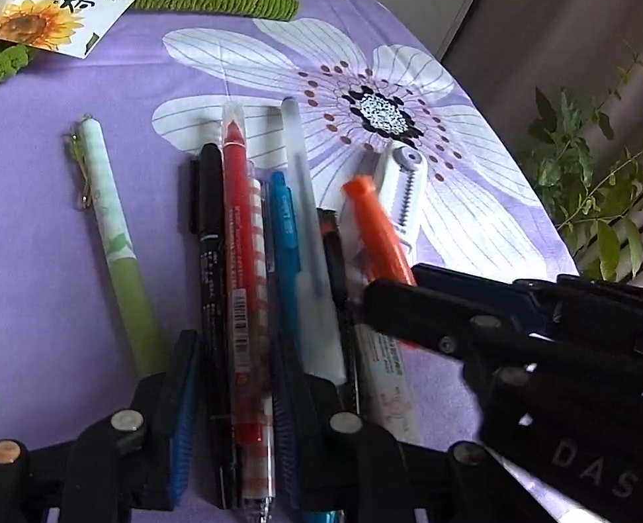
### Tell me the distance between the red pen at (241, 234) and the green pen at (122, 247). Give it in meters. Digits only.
0.042

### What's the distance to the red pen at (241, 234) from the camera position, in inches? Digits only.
5.5

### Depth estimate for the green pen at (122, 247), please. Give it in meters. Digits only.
0.126

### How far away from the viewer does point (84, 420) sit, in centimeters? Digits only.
10.0

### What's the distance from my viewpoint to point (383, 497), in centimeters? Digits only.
6.1

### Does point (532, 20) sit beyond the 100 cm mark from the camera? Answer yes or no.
No

